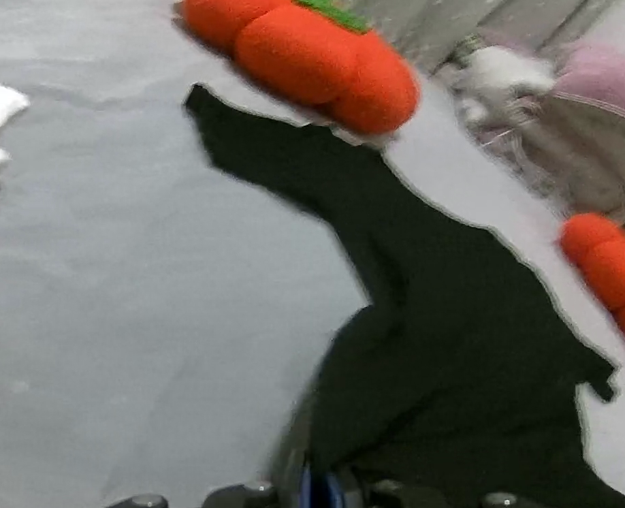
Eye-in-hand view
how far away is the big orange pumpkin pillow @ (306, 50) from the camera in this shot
approximately 570 mm

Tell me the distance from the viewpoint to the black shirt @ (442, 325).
approximately 422 mm

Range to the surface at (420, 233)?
approximately 532 mm

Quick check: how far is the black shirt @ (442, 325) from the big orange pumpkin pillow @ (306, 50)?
approximately 358 mm

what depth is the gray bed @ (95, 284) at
approximately 246 mm

